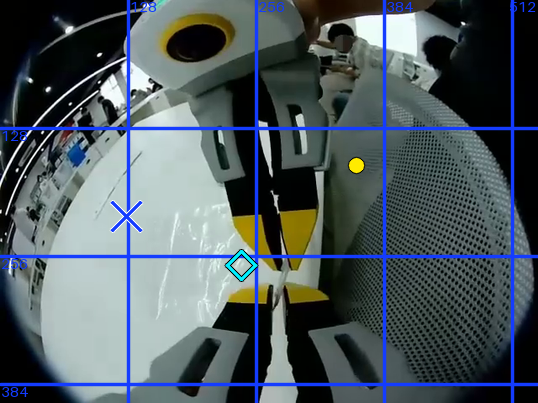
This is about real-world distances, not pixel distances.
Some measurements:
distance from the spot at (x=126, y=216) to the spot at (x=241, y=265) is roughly 0.299 m
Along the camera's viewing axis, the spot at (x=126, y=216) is 0.290 m out.
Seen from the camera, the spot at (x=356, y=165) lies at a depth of 0.202 m.
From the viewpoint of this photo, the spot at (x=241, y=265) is 0.197 m away.
